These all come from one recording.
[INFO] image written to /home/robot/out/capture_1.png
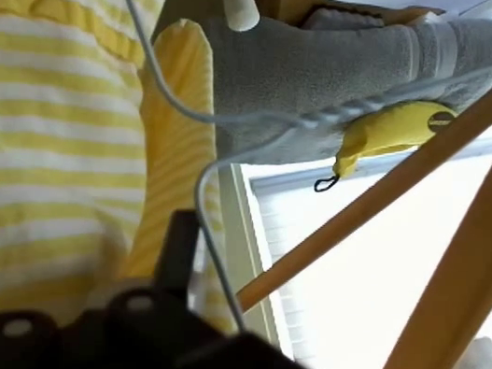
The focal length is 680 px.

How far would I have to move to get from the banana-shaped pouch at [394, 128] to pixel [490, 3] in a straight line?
8.1 inches

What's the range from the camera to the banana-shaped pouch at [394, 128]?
33.3 inches

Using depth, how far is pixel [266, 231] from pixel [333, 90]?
11.4 inches

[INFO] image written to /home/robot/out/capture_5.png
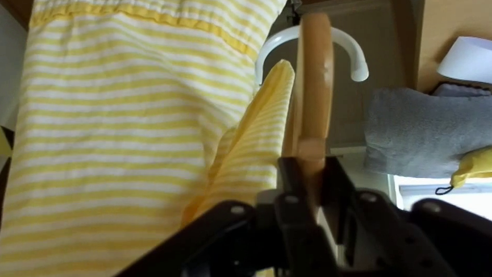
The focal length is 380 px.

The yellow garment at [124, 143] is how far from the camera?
7.4 inches

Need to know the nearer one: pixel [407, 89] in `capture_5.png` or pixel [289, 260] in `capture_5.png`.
pixel [289, 260] in `capture_5.png`

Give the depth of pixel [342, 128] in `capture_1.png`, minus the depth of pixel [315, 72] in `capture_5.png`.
28.3 inches

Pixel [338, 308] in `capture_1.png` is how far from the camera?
39.3 inches

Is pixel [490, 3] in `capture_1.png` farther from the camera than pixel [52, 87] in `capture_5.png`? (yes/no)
yes

